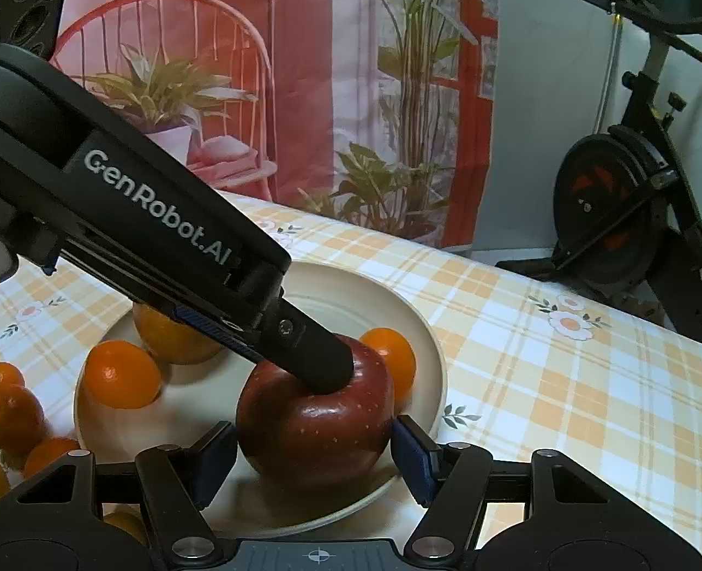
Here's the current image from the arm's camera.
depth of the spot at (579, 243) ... 1147 mm
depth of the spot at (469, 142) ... 852 mm
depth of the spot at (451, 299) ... 300 mm
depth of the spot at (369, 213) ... 855 mm
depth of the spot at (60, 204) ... 54 mm
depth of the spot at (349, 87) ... 699 mm
